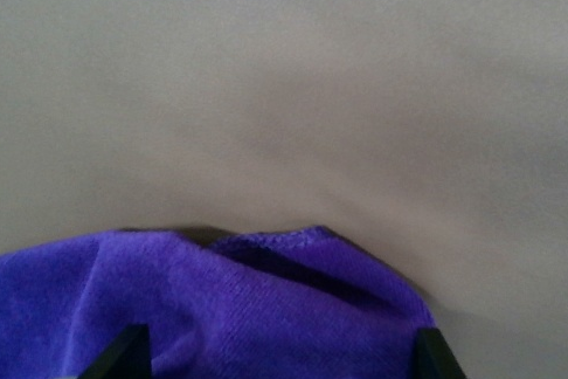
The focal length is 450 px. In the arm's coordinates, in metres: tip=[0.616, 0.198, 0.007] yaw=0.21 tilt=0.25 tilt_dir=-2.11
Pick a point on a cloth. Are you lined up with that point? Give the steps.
Cloth: pixel (234, 300)
Going straight down, the gripper lands at: (287, 336)
Offset right in the image ≈ -0.012 m
Offset up in the image ≈ 0.026 m
Image right, in the arm's axes = (cos(yaw), sin(yaw)) = (cos(0.21), sin(0.21)) = (0.978, 0.208)
Image up, in the arm's axes = (-sin(yaw), cos(yaw)) = (-0.208, 0.978)
Move = offset right × image right + offset up × image up = -0.012 × (0.978, 0.208) + 0.026 × (-0.208, 0.978) = (-0.017, 0.023) m
Goal = tip + move = (0.616, 0.198) + (-0.017, 0.023) = (0.599, 0.221) m
Distance to move = √((-0.017)² + 0.023²) = 0.029 m
Lined up (within 0.02 m)? 0.029 ≥ 0.02, so no
